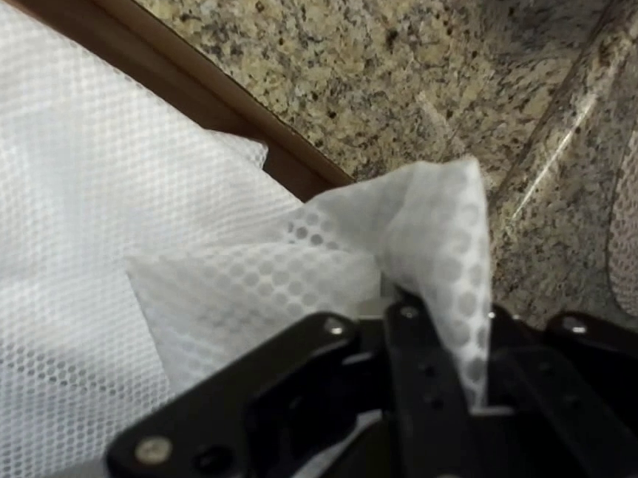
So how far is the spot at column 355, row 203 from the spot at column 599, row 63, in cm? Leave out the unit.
39.7
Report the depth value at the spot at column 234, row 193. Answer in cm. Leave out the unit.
35.8
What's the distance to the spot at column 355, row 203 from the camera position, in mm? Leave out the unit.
157
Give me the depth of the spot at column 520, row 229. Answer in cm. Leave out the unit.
44.6
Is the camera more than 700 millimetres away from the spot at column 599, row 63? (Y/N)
N
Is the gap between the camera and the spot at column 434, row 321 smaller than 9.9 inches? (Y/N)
Y
